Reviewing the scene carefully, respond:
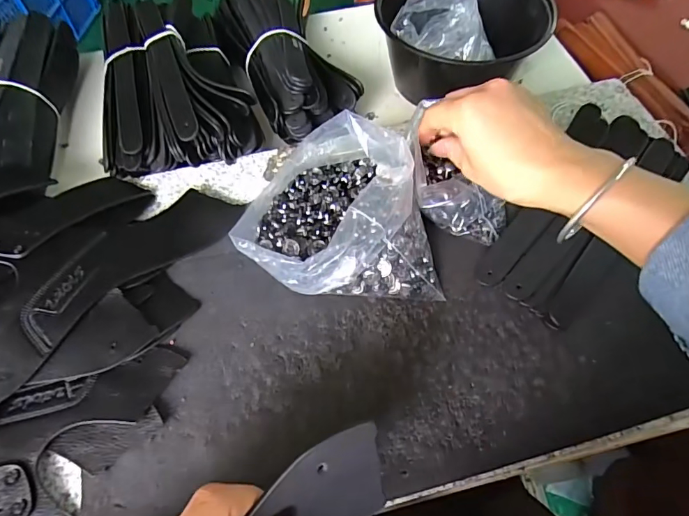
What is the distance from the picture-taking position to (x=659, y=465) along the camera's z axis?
45.2 centimetres

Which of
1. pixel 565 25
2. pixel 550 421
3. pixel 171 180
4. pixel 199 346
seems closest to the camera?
pixel 550 421

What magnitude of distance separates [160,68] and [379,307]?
11.76 inches

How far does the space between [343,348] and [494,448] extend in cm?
11.3

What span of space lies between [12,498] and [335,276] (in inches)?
9.07

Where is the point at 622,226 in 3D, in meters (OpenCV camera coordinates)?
(0.164, -0.019, 0.262)

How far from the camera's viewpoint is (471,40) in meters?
0.42

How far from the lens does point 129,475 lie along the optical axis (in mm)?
269

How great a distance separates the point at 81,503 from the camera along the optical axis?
0.27 meters

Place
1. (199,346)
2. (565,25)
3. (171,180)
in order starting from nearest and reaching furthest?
(199,346), (171,180), (565,25)

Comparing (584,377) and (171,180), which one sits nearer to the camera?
(584,377)

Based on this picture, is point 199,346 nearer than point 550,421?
No

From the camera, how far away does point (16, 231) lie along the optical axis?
0.32 metres

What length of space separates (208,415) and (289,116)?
0.26 metres

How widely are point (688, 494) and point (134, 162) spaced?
0.60m

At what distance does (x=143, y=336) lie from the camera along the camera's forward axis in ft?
1.00

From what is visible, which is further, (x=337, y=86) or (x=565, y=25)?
(x=565, y=25)

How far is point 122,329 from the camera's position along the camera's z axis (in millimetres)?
305

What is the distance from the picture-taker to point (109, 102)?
42.0cm

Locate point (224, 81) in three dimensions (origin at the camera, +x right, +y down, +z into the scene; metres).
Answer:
(-0.123, -0.181, 0.455)

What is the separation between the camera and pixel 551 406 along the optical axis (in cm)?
28.3

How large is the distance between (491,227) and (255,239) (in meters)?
0.18

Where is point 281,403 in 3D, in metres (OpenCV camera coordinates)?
(-0.041, 0.095, 0.289)
